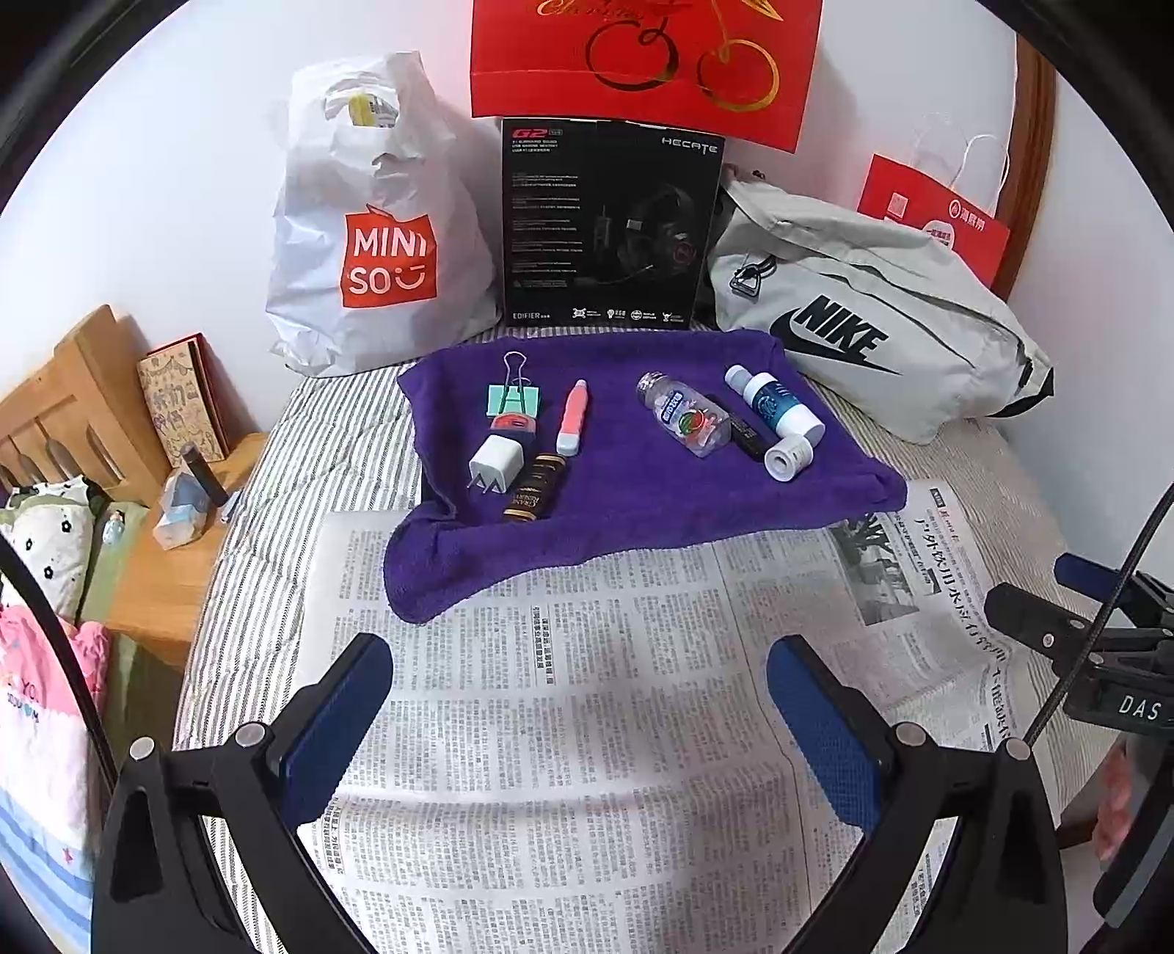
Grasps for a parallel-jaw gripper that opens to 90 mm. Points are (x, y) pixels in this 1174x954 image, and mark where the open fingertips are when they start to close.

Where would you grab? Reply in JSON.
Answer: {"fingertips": [[473, 448], [542, 460]]}

